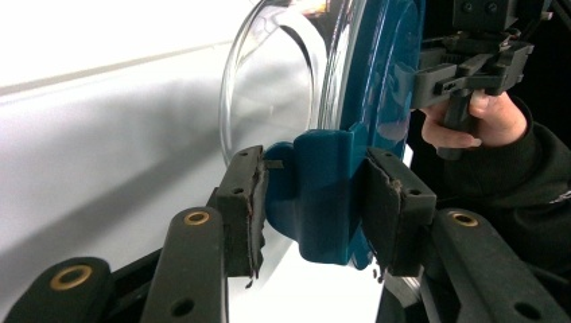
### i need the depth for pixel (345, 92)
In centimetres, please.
Estimated at 9.6 cm.

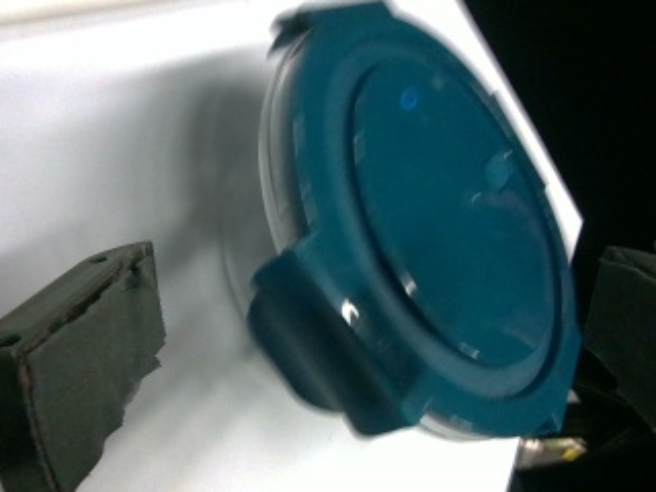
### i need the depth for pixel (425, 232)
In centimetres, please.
Estimated at 12.2 cm.

